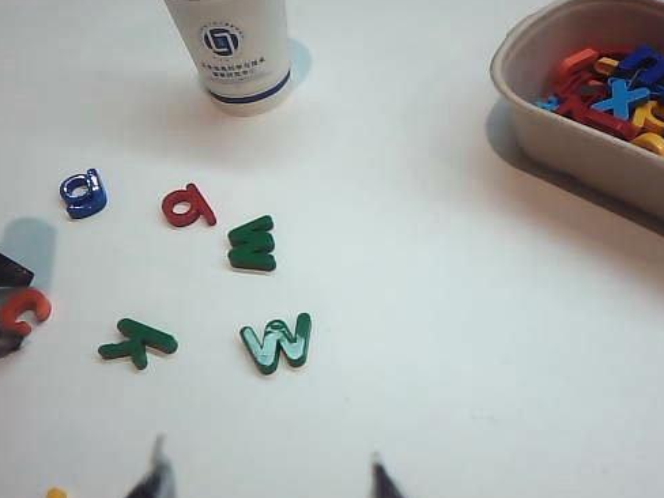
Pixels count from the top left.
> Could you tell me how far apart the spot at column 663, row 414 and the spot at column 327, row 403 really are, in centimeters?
13.0cm.
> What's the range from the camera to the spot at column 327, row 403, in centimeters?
26.0cm.
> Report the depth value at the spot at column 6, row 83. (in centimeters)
43.6cm.
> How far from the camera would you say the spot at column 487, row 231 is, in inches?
12.0in.
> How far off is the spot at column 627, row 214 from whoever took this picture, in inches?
11.8in.
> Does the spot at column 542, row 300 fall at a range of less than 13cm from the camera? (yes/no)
No.
